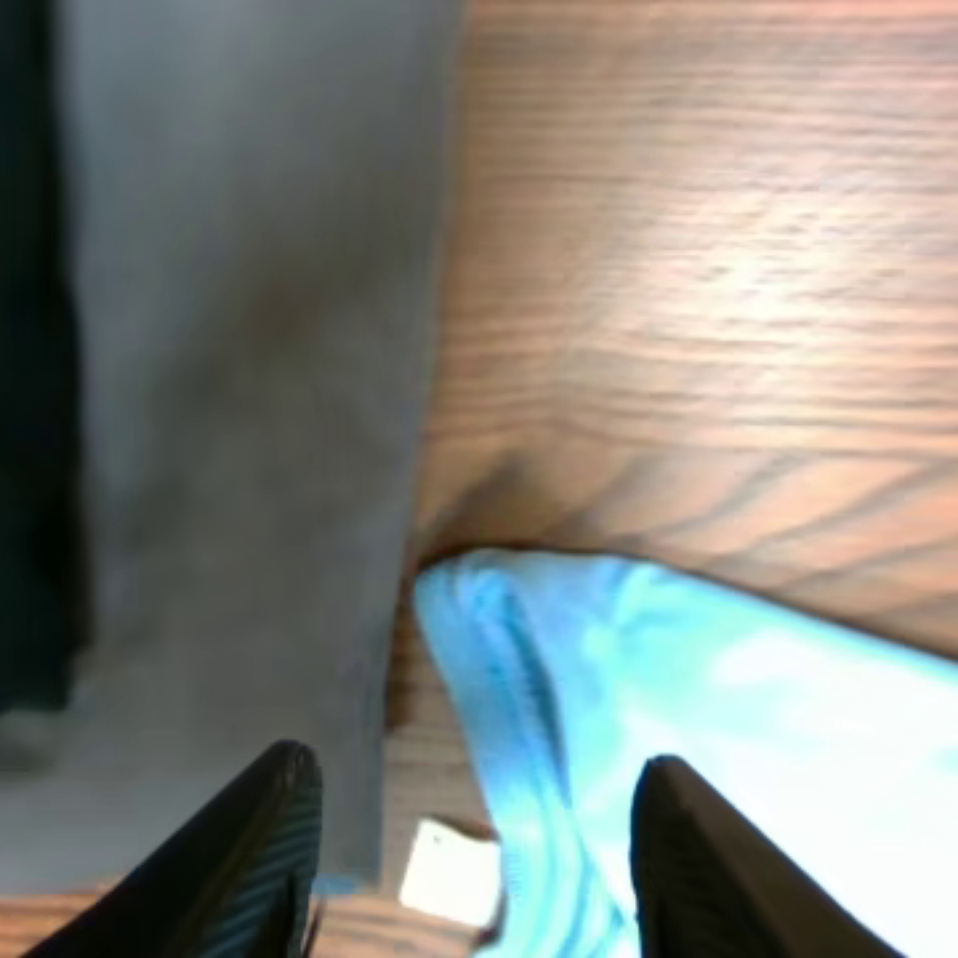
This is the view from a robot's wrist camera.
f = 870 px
Q: My fingers need to get to the gray garment at x=256, y=107. Left or right, up or down, forward or back, by how much each? Answer in a sentence.
A: Using the gripper's own axes, the move from the fingertips to the gray garment at x=256, y=107 is 1.3 in left, 2.6 in up and 2.9 in forward.
